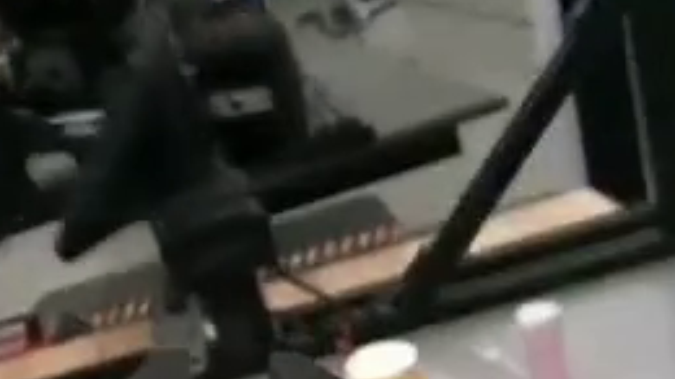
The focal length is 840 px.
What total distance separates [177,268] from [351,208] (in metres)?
0.393

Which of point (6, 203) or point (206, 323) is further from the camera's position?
point (206, 323)

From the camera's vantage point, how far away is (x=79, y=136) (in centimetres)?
34.9

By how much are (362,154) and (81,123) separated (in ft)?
2.165

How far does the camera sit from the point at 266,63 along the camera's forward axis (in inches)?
14.00

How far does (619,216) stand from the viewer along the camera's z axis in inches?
29.84

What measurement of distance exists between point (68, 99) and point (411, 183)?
28.97 inches

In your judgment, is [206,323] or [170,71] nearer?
[170,71]

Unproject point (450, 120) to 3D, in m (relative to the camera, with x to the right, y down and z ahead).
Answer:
(0.122, -0.078, 1.019)

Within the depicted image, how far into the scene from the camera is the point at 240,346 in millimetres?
672

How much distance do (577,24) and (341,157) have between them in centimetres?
37.3

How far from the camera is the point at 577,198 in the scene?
84.7 cm

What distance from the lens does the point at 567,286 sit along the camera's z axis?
0.704m

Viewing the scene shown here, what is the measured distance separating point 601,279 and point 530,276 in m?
0.051

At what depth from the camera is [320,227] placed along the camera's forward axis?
953 mm

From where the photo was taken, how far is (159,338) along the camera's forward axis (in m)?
0.739

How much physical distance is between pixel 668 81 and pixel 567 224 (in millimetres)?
151

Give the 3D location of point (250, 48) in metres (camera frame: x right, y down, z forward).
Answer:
(-0.037, -0.058, 0.352)

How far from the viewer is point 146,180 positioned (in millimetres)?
335

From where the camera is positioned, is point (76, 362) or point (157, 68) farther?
point (76, 362)

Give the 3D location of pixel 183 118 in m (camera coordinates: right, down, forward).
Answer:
(-0.063, -0.029, 0.340)
